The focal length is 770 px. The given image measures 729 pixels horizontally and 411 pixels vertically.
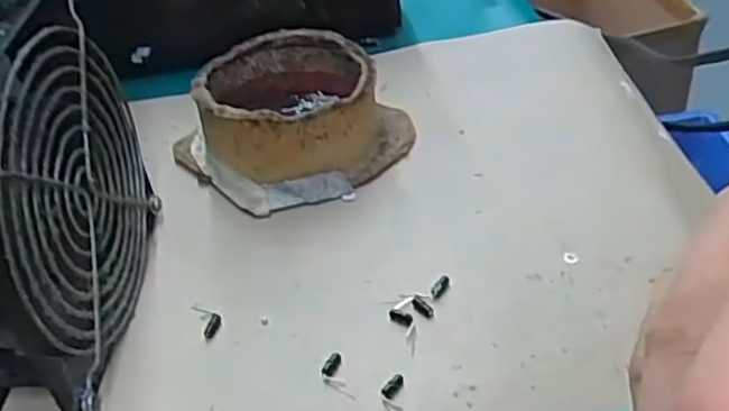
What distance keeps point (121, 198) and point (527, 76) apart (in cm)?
22.2

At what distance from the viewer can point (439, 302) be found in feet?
0.966

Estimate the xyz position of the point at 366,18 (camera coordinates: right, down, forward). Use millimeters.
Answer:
(1, -107, 442)

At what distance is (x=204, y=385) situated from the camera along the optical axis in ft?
0.905

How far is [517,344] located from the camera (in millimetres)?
277

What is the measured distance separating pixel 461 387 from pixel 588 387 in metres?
0.043

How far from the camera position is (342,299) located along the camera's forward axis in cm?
30.2

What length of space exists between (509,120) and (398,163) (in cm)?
6.4

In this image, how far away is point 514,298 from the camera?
29.5 centimetres

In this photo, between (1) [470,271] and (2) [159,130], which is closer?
(1) [470,271]

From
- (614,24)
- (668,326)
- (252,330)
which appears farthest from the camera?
(614,24)

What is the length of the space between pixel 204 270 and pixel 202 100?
7.8 cm

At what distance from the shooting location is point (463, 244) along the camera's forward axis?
1.041 feet

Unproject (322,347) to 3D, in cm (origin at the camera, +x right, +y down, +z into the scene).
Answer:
(-1.6, 5.2, 28.4)

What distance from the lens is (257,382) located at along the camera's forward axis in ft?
0.903

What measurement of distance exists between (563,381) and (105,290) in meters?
0.168

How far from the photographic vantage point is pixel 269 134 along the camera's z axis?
1.081ft

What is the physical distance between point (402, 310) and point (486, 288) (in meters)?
0.035

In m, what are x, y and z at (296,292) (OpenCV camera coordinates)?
(-0.027, 0.035, 0.308)

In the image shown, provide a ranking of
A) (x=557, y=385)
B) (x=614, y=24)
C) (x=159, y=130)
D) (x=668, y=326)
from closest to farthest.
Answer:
(x=668, y=326) < (x=557, y=385) < (x=159, y=130) < (x=614, y=24)

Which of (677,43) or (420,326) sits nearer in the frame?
(420,326)

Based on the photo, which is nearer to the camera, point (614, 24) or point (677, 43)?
point (677, 43)

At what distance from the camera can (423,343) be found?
0.282m
